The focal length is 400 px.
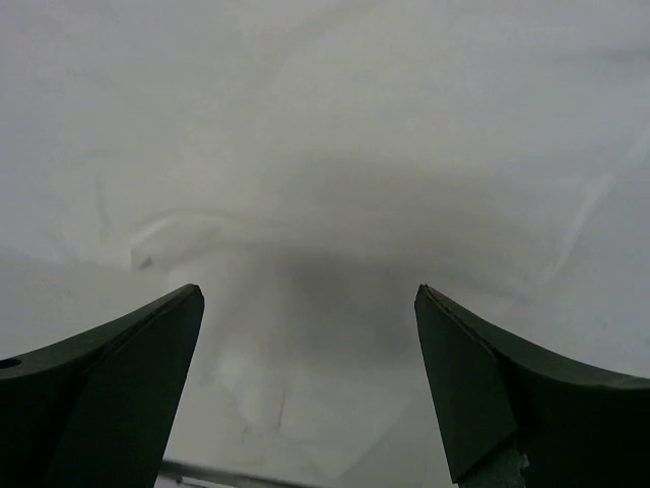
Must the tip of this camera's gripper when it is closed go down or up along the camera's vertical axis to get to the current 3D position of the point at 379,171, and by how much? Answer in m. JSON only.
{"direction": "up", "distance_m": 0.060}

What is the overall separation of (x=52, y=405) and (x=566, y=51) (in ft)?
0.79

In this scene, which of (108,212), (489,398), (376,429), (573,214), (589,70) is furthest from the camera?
(376,429)

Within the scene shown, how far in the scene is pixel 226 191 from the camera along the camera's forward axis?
229mm

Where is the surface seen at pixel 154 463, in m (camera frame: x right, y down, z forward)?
(-0.048, 0.060, 0.110)

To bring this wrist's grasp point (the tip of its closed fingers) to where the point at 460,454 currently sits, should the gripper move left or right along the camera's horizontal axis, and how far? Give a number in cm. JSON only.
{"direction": "right", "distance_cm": 4.1}

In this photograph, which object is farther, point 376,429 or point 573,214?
point 376,429

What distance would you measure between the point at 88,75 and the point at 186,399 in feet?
0.71

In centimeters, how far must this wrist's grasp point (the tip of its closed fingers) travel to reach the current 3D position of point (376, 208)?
9.3

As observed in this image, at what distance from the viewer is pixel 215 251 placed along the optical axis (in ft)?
0.80

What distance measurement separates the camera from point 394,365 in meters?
0.26

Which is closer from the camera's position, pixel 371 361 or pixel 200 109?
pixel 200 109

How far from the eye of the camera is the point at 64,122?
0.732ft

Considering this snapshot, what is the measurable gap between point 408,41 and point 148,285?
20.8 centimetres

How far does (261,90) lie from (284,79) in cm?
1.4

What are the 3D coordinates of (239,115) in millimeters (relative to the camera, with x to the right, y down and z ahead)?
(-46, -73, 214)

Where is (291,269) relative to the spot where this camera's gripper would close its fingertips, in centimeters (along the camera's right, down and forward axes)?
(-1.4, -0.5, 9.3)

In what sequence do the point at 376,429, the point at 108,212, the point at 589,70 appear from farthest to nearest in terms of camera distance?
the point at 376,429 → the point at 108,212 → the point at 589,70

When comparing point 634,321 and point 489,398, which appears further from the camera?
point 634,321

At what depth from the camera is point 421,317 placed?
14.3 centimetres

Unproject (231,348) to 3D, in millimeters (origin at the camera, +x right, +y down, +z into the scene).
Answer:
(-63, 66, 266)

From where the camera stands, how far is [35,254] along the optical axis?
0.833 feet

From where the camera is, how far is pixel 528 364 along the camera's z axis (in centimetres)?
7.7

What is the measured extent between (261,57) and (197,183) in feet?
0.25

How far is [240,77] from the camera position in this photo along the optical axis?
20.7cm

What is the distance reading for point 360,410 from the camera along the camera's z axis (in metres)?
0.28

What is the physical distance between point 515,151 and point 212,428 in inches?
10.73
